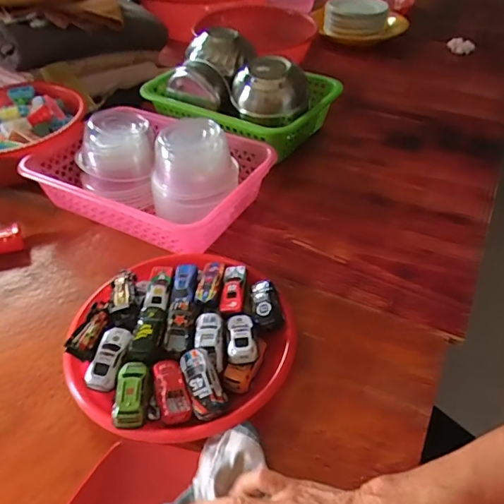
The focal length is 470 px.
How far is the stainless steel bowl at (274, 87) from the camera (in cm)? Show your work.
Endpoints: (230, 91), (309, 91)
True size: about 12.1 cm
Size in the image = 309 - 230 = 79 px
Depth = focal length * true size / size in the image = 470 * 12.1 / 79 = 72.0 cm
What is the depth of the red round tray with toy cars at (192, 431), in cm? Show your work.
Endpoints: (63, 353), (295, 353)
True size: about 23.7 cm
Size in the image = 295 - 63 = 232 px
Depth = focal length * true size / size in the image = 470 * 23.7 / 232 = 48.0 cm
